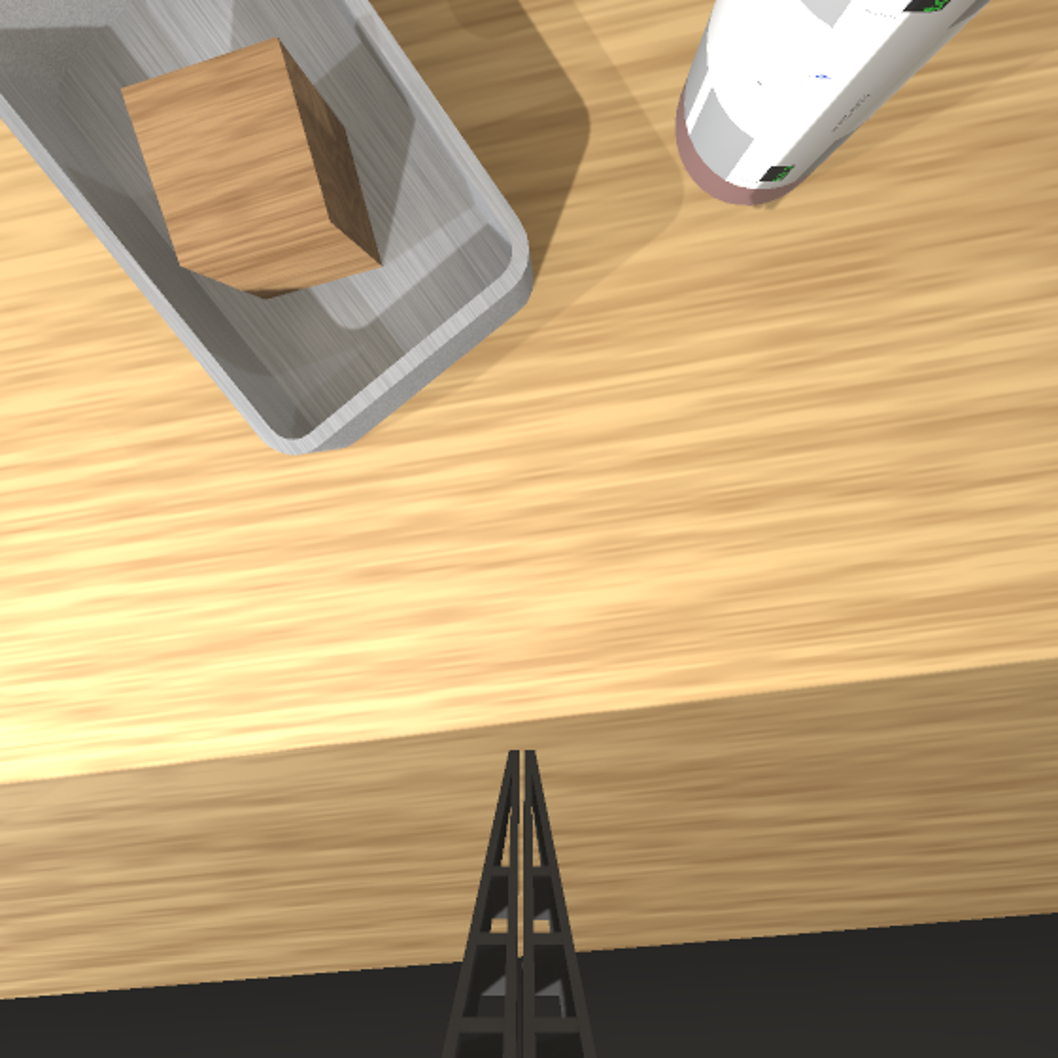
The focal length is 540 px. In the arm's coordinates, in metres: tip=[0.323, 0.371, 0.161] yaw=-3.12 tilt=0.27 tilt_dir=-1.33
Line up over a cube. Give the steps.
Cube: pixel (254, 172)
Where the gripper would land: (539, 595)
Error right in the image ≈ -0.084 m
Error up in the image ≈ 0.145 m
Image right, in the arm's axes = (cos(yaw), sin(yaw)) = (cos(-3.12), sin(-3.12)) = (-1.000, -0.022)
Image up, in the arm's axes = (-sin(yaw), cos(yaw)) = (0.022, -1.000)
Move = error right × image right + error up × image up = -0.084 × (-1.000, -0.022) + 0.145 × (0.022, -1.000) = (0.087, -0.143) m
Target = tip + move = (0.323, 0.371) + (0.087, -0.143) = (0.410, 0.228) m
Distance to move = √(0.087² + (-0.143)²) = 0.167 m
Lined up before moving (within 0.02 m)? 0.167 ≥ 0.02, so no
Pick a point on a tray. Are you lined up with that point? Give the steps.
Tray: pixel (395, 167)
Where the gripper would land: (539, 595)
Error right in the image ≈ -0.055 m
Error up in the image ≈ 0.166 m
Image right, in the arm's axes = (cos(yaw), sin(yaw)) = (cos(-3.12), sin(-3.12)) = (-1.000, -0.022)
Image up, in the arm's axes = (-sin(yaw), cos(yaw)) = (0.022, -1.000)
Move = error right × image right + error up × image up = -0.055 × (-1.000, -0.022) + 0.166 × (0.022, -1.000) = (0.059, -0.165) m
Target = tip + move = (0.323, 0.371) + (0.059, -0.165) = (0.382, 0.206) m
Distance to move = √(0.059² + (-0.165)²) = 0.175 m
Lined up (within 0.02 m)? 0.175 ≥ 0.02, so no
